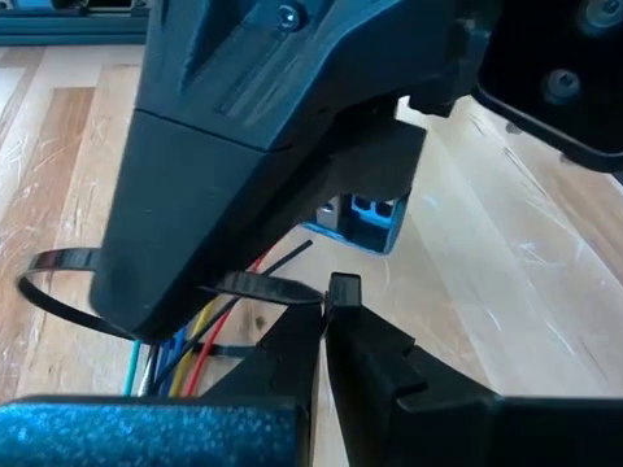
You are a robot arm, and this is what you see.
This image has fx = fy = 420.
* **point (166, 276) compared to point (548, 95), nearer:** point (166, 276)
* **point (548, 95) / point (336, 261) distance:** 0.114 m
* **camera-to-point (536, 108) distance:** 0.111 m
* **lens-to-point (537, 142) distance:** 0.290 m
* **front-most of point (336, 261), point (591, 215):** point (336, 261)
* **camera range to point (101, 266):** 0.068 m
* **point (537, 142) distance from point (166, 276):** 0.291 m
